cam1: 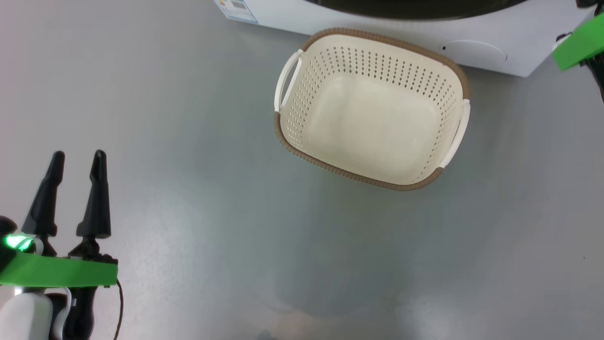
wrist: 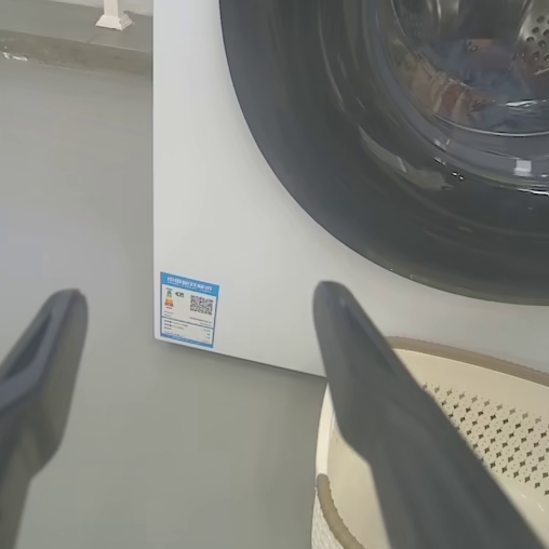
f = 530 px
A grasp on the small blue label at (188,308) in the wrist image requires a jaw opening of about 69 millimetres.
